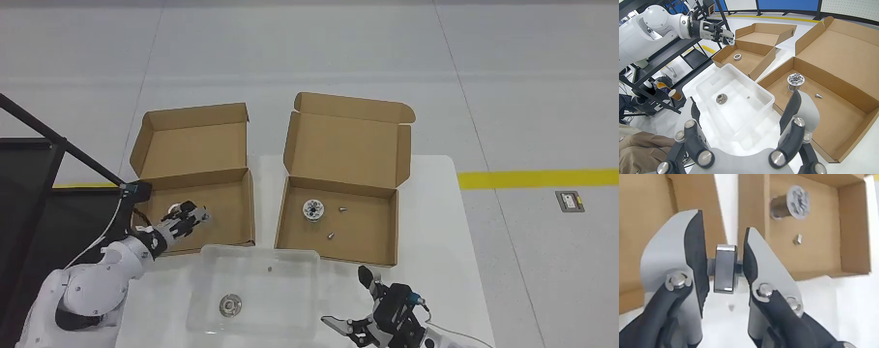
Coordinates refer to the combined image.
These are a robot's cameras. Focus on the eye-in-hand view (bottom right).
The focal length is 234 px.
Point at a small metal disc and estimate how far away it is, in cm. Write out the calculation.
Location: (724, 271)
Edges: (724, 293), (727, 245)
Apparent size = sqrt((727 - 724)^2 + (293 - 245)^2) = 48 px
Actual size: about 2.6 cm
Distance from the camera = focal length * actual size / apparent size = 234 * 2.6 / 48 = 12.7 cm
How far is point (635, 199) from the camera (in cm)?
30.5
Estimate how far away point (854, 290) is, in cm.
59.2
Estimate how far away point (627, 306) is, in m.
0.238
